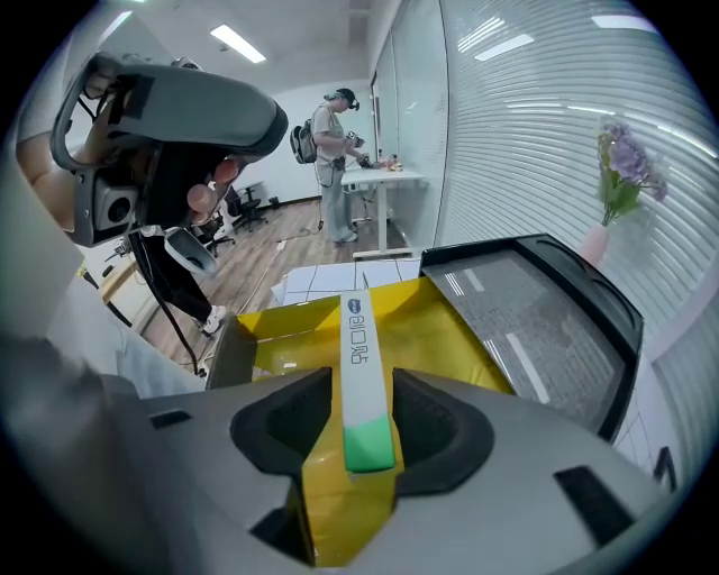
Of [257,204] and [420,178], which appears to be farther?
[257,204]

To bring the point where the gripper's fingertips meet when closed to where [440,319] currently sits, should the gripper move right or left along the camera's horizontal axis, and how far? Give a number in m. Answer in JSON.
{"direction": "right", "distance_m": 0.098}

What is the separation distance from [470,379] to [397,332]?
0.287 feet

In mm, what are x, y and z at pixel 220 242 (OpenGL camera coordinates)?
(-2443, 752, -2401)

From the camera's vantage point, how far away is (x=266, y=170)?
2.912 m

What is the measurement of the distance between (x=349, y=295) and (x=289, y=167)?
13.232 feet

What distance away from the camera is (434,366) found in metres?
0.149

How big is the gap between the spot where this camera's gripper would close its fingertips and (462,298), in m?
0.103

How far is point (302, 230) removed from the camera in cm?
236.0

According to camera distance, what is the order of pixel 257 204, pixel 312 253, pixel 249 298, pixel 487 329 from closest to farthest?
1. pixel 487 329
2. pixel 249 298
3. pixel 312 253
4. pixel 257 204

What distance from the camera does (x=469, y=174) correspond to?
0.613 m

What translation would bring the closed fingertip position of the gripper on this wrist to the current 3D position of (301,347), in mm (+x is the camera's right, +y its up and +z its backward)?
(-58, -15, -65)

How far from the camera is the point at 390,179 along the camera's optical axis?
104.9 cm

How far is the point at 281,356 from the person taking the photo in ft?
0.540

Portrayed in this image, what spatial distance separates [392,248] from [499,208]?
127.0 centimetres

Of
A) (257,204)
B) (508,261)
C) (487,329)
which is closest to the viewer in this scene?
(487,329)

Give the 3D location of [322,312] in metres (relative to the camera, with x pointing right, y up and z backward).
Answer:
(-0.039, -0.028, -0.170)

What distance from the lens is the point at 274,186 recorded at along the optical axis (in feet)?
10.377

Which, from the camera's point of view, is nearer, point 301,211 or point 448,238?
point 448,238

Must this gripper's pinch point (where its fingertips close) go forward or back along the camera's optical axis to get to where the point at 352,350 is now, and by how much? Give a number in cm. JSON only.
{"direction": "back", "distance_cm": 2.0}

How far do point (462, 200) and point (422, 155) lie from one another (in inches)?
23.39

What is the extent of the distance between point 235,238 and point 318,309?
3.297m

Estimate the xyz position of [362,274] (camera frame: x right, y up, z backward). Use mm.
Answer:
(1, 16, -258)

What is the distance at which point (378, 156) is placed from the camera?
2.894 meters

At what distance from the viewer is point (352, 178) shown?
1161mm

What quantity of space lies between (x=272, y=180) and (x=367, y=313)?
4206 millimetres
